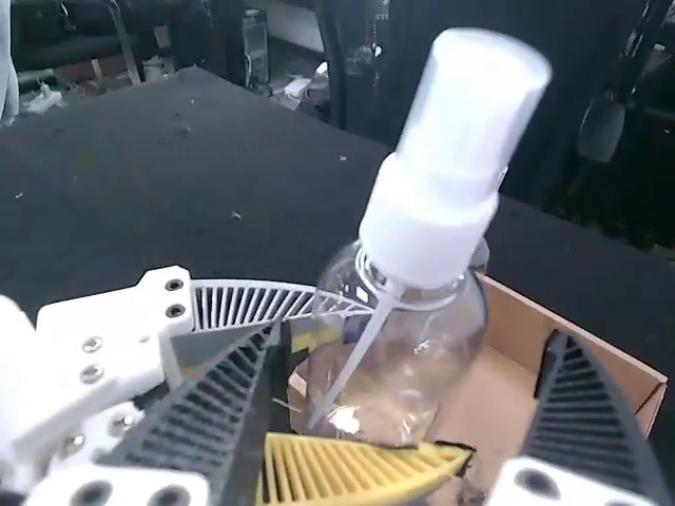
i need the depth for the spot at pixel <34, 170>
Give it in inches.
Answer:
It's 19 inches away.
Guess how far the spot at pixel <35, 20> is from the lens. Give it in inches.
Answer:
The camera is 66 inches from the spot at pixel <35, 20>.
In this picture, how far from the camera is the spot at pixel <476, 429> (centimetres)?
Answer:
Estimated at 29 centimetres.
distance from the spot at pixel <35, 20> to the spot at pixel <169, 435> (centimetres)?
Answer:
204 centimetres or so.
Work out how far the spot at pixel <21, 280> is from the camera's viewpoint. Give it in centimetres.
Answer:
It's about 37 centimetres away.
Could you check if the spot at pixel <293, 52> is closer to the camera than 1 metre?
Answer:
No.
